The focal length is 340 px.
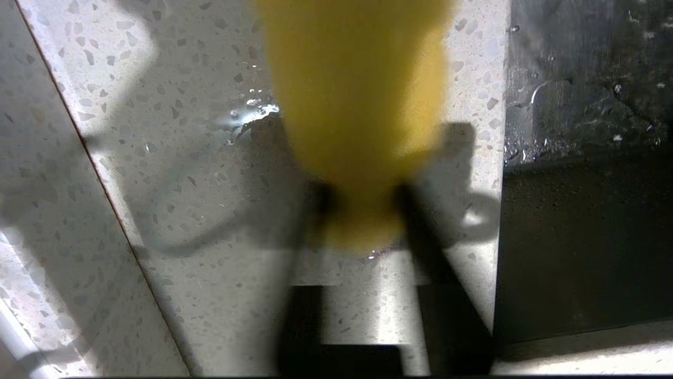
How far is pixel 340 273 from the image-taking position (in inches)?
6.00

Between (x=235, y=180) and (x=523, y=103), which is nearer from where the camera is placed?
(x=235, y=180)

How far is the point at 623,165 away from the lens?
351 mm

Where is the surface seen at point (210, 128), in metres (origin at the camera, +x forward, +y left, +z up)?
(0.124, 0.046, 0.022)

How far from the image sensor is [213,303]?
15.5 centimetres

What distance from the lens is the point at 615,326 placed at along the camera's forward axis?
19.6 cm

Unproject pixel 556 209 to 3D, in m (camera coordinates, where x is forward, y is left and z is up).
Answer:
(0.306, -0.198, -0.018)

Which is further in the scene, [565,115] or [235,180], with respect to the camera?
[565,115]

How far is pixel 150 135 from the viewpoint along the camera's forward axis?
123 millimetres

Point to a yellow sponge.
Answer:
(357, 106)

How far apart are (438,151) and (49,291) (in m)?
0.135

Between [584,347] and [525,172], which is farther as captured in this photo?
[525,172]

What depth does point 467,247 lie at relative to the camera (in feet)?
0.491

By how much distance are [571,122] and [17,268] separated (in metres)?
0.435

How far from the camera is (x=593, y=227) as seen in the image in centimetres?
27.8

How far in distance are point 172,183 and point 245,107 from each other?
4.2 centimetres

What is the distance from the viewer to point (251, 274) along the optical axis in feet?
0.492

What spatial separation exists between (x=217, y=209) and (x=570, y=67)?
36.9 centimetres
